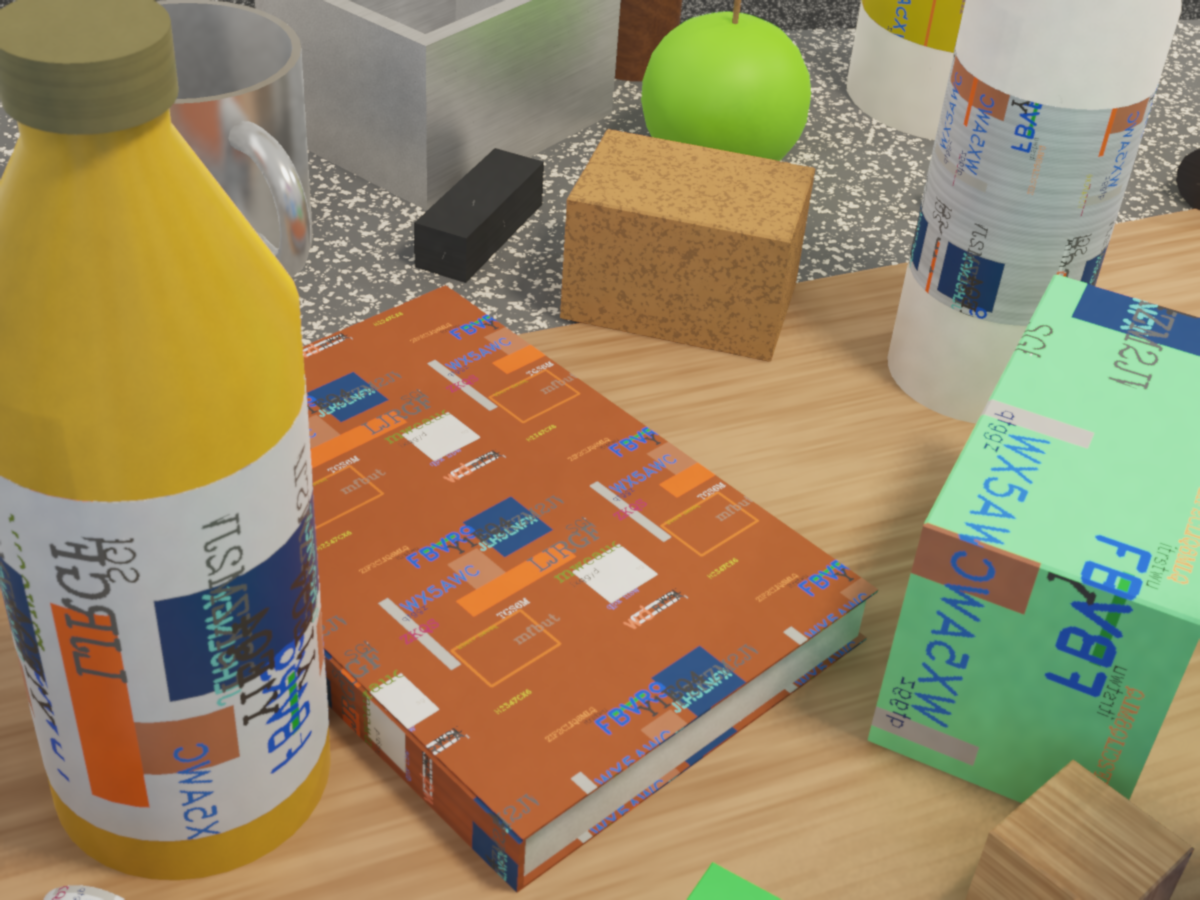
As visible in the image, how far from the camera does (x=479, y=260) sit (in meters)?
0.58

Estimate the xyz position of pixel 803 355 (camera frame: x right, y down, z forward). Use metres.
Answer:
(0.070, -0.033, 0.548)

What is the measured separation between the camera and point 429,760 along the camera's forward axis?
0.38m

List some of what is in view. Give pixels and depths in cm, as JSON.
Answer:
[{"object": "bottle", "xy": [150, 464], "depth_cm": 29.1}, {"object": "book", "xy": [539, 584], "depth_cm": 42.4}]

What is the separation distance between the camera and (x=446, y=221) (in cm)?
56.7

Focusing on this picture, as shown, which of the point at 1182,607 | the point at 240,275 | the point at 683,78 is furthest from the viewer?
the point at 683,78

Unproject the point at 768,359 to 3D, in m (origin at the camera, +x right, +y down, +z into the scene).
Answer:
(0.058, -0.031, 0.542)

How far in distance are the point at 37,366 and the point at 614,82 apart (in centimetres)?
45.8

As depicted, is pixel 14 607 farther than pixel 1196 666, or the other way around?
pixel 1196 666

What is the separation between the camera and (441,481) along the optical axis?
45.4cm

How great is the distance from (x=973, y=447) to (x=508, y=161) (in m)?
0.27

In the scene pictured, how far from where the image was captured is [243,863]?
0.37 metres

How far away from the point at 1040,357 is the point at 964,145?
8.6cm

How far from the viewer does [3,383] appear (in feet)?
0.93

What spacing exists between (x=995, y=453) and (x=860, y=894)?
11.1 centimetres

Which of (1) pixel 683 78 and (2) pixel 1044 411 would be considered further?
(1) pixel 683 78

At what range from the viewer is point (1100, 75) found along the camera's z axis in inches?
17.51

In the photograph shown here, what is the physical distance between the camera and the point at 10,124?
639 millimetres
